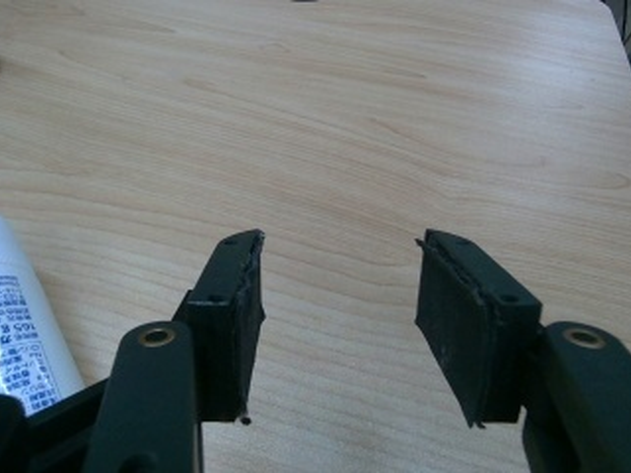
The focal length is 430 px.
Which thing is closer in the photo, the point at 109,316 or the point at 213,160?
the point at 109,316

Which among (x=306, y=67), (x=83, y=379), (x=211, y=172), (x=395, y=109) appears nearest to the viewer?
(x=83, y=379)

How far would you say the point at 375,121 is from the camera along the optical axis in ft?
0.804

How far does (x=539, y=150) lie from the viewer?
0.781 ft

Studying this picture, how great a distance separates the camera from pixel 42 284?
0.167 m

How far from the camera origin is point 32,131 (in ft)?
0.732

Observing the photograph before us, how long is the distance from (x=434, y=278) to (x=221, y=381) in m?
0.050

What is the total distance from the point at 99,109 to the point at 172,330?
21.2 centimetres

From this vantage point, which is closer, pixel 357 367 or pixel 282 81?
pixel 357 367

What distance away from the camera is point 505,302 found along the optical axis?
7.2cm

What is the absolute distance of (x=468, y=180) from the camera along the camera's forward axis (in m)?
0.220

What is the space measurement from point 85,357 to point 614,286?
214mm

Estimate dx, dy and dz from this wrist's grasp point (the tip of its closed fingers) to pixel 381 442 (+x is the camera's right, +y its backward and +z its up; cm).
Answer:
(1.6, -2.8, -5.9)

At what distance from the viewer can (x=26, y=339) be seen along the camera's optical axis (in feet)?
0.406

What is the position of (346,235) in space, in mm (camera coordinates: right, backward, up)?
(14, -193, 0)

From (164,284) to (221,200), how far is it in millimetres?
50

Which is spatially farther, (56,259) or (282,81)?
(282,81)

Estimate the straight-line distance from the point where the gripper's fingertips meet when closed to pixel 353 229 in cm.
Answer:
8.4

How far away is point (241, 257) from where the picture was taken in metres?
0.091

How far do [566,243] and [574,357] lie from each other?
0.156 meters

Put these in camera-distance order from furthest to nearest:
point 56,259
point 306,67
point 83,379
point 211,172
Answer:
point 306,67 → point 211,172 → point 56,259 → point 83,379

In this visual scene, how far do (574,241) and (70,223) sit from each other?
229 millimetres

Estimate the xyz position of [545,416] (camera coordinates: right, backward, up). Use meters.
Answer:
(0.036, -0.068, -0.028)

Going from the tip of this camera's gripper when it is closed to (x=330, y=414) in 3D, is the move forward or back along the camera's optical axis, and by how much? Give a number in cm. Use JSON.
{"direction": "forward", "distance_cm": 3.2}

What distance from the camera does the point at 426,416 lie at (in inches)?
5.77

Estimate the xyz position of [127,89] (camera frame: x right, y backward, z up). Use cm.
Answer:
(-11.2, -25.1, 8.7)

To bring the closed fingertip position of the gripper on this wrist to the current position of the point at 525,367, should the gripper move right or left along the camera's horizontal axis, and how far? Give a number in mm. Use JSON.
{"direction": "right", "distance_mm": 30}
